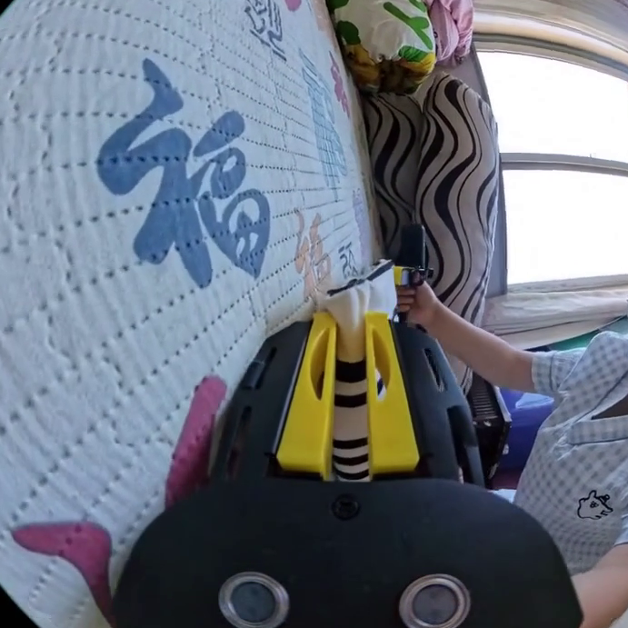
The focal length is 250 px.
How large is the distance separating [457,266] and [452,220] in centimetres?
11.8

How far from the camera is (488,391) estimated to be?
734mm

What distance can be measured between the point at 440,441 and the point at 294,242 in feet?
0.412

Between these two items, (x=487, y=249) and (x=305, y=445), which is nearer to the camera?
(x=305, y=445)

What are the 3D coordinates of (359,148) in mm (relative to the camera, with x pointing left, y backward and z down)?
(-88, -478, -359)

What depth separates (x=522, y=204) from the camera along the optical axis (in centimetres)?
95.1

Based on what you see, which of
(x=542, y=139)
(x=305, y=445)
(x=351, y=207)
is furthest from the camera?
(x=542, y=139)

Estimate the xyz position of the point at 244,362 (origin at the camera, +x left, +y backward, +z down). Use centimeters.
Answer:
(2.8, -9.9, 1.9)

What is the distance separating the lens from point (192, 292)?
75 millimetres

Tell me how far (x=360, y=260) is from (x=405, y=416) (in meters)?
0.271

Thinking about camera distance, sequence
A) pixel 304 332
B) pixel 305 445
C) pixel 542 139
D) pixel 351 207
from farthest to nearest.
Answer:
pixel 542 139
pixel 351 207
pixel 304 332
pixel 305 445

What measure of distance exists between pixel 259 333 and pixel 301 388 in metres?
0.036

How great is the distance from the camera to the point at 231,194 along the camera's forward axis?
93mm

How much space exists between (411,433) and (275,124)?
0.557 feet

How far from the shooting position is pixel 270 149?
0.122 m

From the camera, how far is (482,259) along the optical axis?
0.588 meters

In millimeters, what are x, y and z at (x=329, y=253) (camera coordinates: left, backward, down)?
(-12, -207, -50)

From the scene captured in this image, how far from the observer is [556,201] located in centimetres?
87.1

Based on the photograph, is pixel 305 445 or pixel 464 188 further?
pixel 464 188

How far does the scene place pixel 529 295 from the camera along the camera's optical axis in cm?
92.8

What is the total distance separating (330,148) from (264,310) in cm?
21.2

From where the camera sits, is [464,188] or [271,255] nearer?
[271,255]

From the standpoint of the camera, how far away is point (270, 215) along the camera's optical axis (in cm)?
12.2
